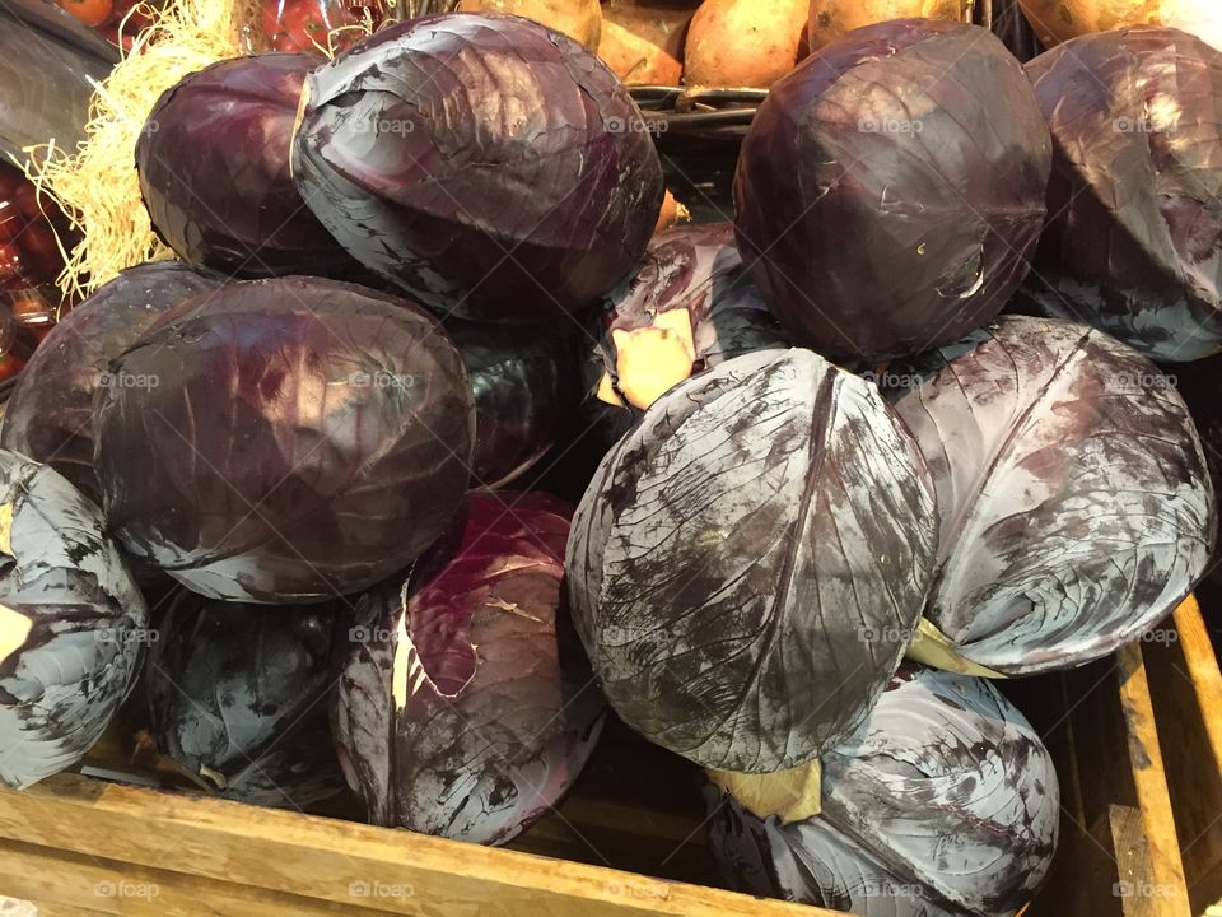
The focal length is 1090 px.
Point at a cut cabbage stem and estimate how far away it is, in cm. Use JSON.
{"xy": [775, 791], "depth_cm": 51.9}
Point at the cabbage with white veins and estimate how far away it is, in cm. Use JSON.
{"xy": [754, 563], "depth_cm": 41.6}
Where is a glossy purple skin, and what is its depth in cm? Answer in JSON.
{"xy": [287, 441], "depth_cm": 46.6}
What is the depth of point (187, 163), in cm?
57.7
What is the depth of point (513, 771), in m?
0.510
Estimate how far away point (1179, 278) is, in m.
0.531
